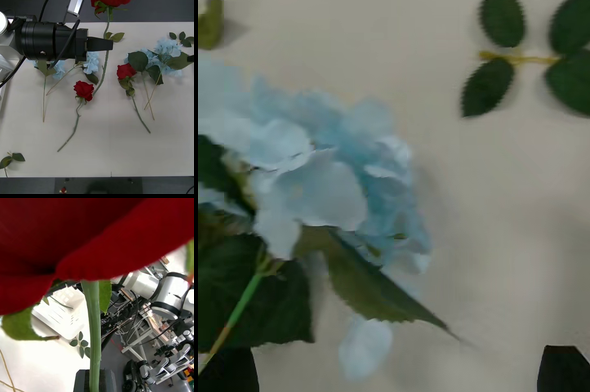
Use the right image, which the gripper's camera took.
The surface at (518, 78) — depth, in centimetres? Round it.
22 centimetres
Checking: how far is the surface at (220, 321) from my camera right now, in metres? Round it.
0.21 metres
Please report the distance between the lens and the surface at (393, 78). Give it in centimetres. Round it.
25 centimetres
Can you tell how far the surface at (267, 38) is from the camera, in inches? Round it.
12 inches
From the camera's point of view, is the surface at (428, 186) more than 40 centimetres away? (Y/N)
N
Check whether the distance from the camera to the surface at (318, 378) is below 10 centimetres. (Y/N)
N
